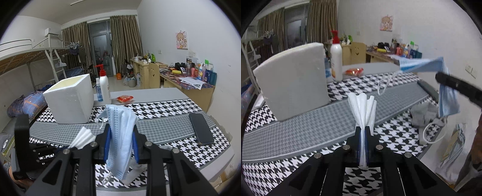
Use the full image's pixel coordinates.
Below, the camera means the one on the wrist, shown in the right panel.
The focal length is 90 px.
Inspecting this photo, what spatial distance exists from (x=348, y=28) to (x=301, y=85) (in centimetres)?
294.2

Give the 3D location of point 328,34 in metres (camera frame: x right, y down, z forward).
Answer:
(-1.257, -2.665, 2.608)

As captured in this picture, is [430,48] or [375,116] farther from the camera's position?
[430,48]

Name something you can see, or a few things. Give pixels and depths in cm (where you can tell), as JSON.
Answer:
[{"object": "white mask", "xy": [363, 108], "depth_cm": 13.3}, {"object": "foam box", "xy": [292, 81], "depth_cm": 15.0}, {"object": "blue mask", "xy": [447, 96]}, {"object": "white bottle", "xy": [336, 60], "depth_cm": 29.0}, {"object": "houndstooth cloth", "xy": [399, 132], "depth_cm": 19.7}]

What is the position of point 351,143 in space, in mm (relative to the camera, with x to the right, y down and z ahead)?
(-11, 39, 88)

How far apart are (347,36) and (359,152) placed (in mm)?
3076

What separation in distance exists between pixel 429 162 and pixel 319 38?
12.879 ft

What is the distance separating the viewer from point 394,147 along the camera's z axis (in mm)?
170

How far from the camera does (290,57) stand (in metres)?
0.120

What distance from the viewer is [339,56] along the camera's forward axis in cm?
28.4

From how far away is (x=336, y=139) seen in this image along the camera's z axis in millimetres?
175

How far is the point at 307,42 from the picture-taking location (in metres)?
2.366

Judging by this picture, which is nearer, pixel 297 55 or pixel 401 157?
pixel 401 157

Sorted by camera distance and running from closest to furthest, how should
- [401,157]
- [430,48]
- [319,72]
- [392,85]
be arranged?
[401,157] < [319,72] < [392,85] < [430,48]

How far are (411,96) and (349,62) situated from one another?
1.741m

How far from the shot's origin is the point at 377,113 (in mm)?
238

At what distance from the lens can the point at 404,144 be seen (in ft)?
0.569

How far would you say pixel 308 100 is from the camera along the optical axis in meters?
0.203
